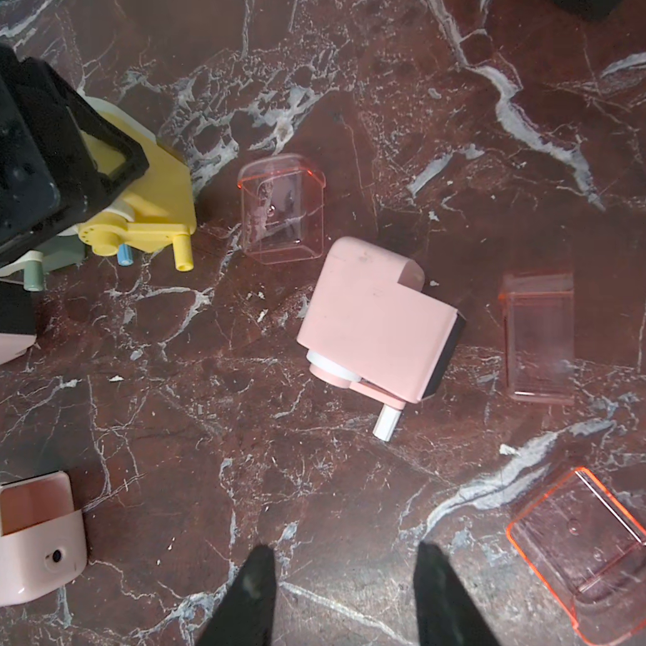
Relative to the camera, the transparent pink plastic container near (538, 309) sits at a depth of 19.6 centimetres.
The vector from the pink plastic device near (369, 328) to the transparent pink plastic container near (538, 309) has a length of 8.1 centimetres.
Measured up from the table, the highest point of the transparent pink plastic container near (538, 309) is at 5.4 centimetres.
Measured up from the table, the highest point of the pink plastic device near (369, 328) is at 5.5 centimetres.
